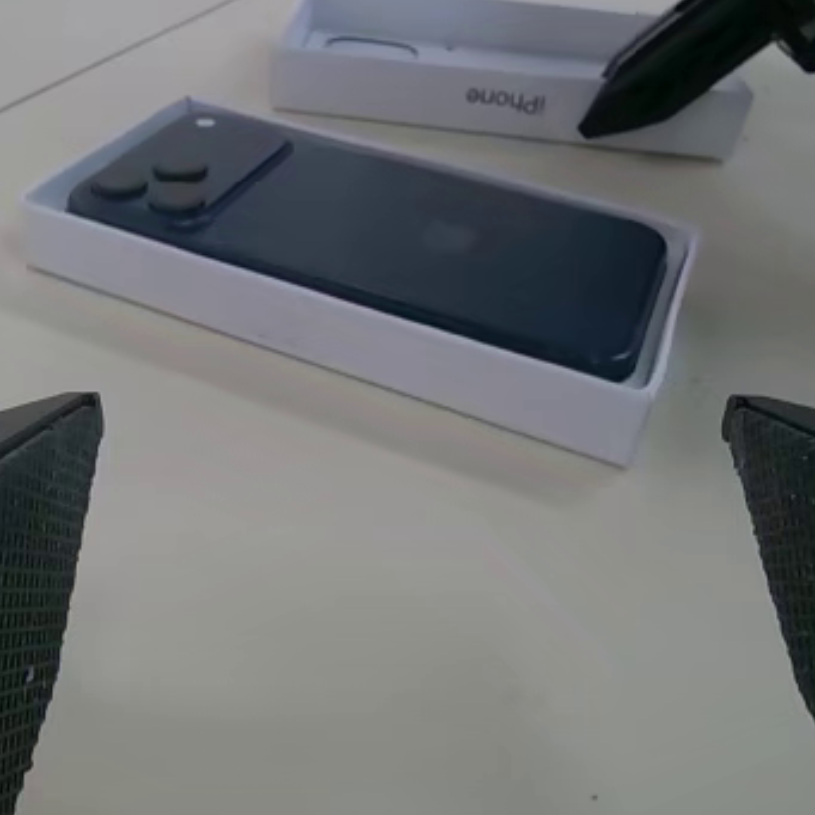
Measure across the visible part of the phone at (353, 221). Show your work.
Real span ≈ 15.5 cm
Opposite edges: (123, 155), (654, 309)
Span in the image = sqrt((654 - 123)^2 + (309 - 155)^2) = 553 px
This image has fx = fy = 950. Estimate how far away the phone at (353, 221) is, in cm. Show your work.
Depth = focal length * real span / span in the image = 950 * 15.5 / 553 = 26.6 cm
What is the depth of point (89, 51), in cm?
40.8
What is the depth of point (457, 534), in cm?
19.4
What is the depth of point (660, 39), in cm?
33.5
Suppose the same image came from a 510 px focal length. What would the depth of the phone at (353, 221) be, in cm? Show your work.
Depth = focal length * real span / span in the image = 510 * 15.5 / 553 = 14.3 cm
